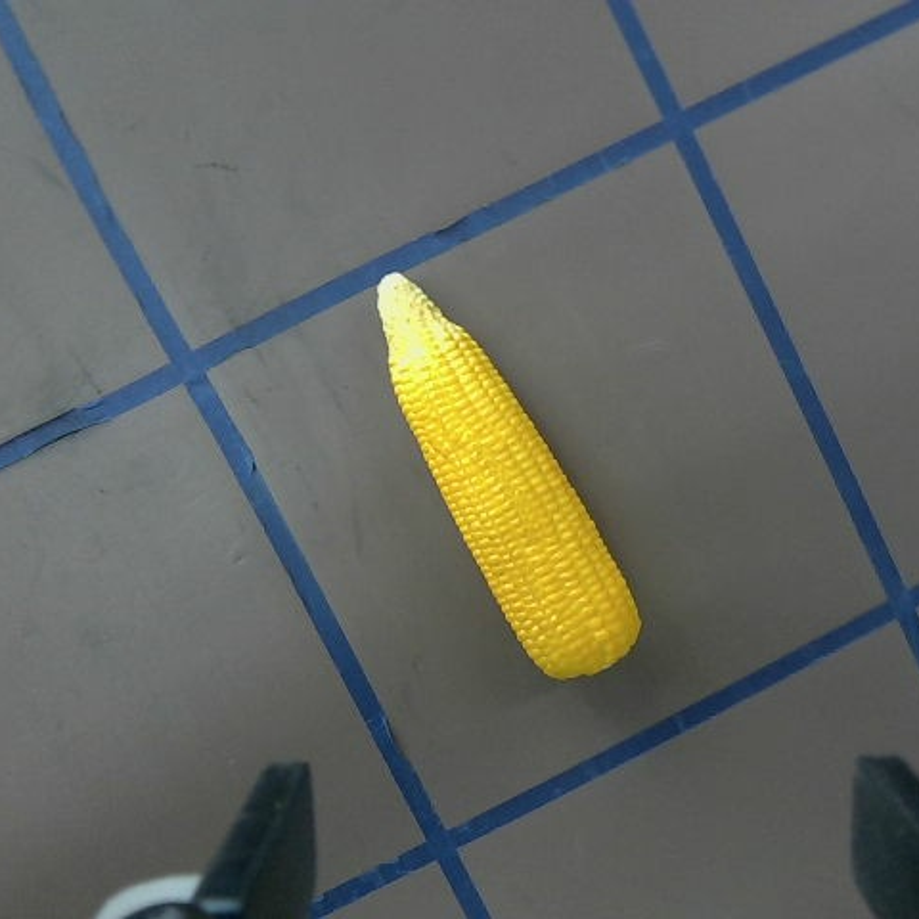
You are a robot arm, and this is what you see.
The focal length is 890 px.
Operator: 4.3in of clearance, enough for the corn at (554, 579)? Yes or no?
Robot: Yes.
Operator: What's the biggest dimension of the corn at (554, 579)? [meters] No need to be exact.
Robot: close to 0.18m
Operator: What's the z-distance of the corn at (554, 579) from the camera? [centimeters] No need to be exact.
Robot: 35cm or so.
